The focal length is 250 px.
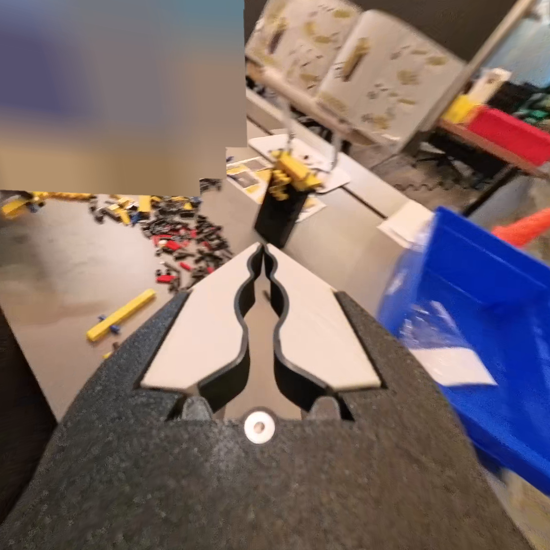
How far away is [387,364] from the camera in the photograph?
0.071 meters

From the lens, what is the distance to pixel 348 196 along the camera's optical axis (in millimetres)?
556

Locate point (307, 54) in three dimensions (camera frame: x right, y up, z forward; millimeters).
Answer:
(55, 374, 419)

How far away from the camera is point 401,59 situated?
0.358m

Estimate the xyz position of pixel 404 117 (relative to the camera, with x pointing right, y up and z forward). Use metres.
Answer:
(0.194, 0.236, 0.377)

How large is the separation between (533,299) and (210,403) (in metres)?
0.538

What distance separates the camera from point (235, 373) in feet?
0.228

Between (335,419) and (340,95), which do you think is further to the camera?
(340,95)

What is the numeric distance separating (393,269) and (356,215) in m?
0.142

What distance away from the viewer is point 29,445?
0.179 metres

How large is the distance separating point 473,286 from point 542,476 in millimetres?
285

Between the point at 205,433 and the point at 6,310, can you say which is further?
the point at 6,310

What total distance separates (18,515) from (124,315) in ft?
0.738

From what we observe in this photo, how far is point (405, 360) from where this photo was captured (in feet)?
0.239

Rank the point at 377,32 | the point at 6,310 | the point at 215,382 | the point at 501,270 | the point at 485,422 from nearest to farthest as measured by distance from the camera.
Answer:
the point at 215,382
the point at 6,310
the point at 485,422
the point at 377,32
the point at 501,270

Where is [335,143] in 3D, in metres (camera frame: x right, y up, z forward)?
(0.119, 0.263, 0.498)

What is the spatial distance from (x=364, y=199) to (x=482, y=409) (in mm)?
425

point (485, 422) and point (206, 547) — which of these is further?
point (485, 422)

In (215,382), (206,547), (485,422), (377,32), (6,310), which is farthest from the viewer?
(377,32)

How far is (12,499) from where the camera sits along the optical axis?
0.165 metres

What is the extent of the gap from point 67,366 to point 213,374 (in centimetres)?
22.0

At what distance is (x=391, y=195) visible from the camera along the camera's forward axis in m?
0.630

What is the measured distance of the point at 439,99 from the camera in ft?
1.175
